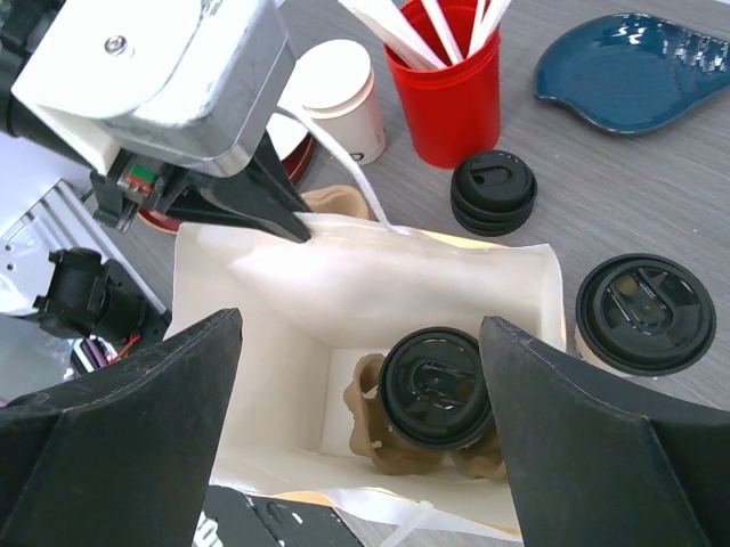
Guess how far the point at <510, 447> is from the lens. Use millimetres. Maybe 119 mm.
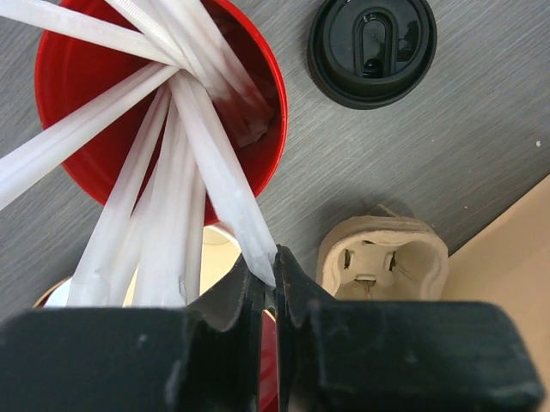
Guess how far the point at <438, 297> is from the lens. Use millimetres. Maybe 287 mm.
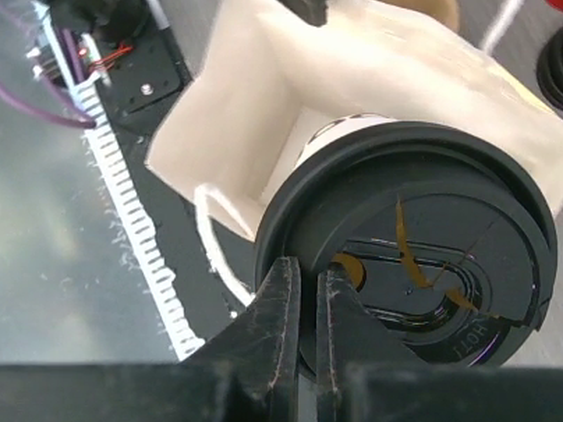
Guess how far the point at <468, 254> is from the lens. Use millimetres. Maybe 144 mm.
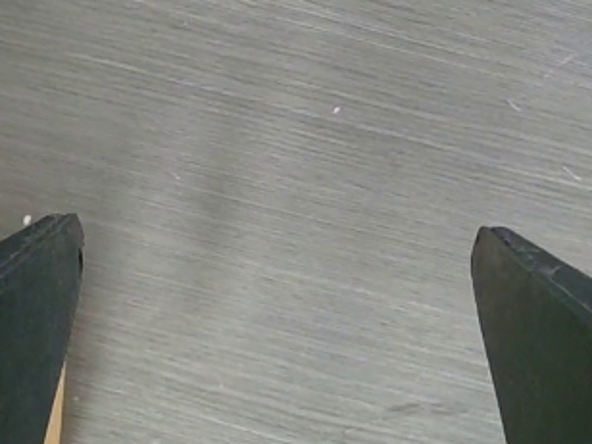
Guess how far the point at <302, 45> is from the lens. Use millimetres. Maybe 398 mm.
